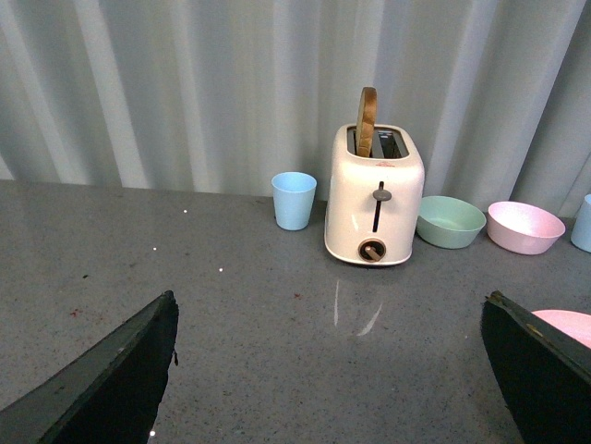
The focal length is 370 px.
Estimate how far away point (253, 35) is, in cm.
60.9
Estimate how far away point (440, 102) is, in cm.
62.7
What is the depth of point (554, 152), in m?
0.65
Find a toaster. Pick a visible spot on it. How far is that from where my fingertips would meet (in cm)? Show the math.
Where the fingertips would meet: pixel (327, 305), depth ≈ 10.2 cm
Toaster: pixel (376, 190), depth ≈ 47.9 cm
Ahead = object depth − fingertip depth = 47.9 − 10.2 = 37.7 cm
Right of the fingertips ≈ 9.6 cm
Down from the fingertips ≈ -7.0 cm
Distance = √(ahead² + right² + down²) = √(37.7² + 9.6² + (-7.0)²) = 39.5 cm
